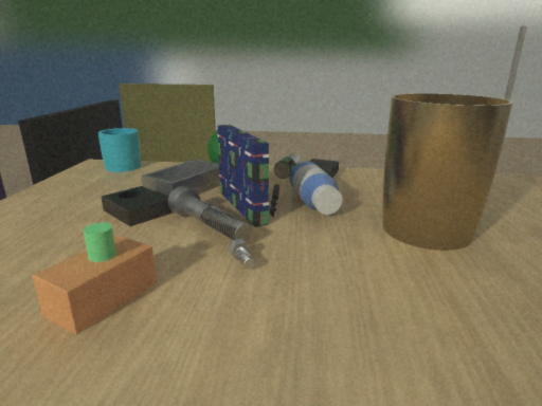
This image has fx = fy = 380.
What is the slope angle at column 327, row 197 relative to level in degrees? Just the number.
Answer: 90
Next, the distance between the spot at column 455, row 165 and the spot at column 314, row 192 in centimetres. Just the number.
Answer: 14
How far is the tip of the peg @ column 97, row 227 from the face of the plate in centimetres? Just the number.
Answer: 2
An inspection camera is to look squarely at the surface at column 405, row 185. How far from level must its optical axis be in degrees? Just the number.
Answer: 3
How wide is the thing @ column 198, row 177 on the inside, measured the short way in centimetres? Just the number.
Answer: 5
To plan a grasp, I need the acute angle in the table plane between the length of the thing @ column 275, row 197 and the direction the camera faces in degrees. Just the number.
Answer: 3
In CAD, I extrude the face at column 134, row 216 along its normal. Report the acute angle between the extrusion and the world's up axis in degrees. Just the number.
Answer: 90
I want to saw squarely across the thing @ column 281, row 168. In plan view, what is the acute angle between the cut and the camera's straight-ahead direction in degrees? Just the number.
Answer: 69
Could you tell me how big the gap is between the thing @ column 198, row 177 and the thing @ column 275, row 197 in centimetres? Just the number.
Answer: 7
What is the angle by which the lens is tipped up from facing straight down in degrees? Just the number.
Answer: 69
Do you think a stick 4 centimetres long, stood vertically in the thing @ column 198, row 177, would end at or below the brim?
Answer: no
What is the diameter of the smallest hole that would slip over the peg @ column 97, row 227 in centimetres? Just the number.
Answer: 2
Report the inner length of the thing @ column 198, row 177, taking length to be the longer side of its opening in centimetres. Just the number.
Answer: 9
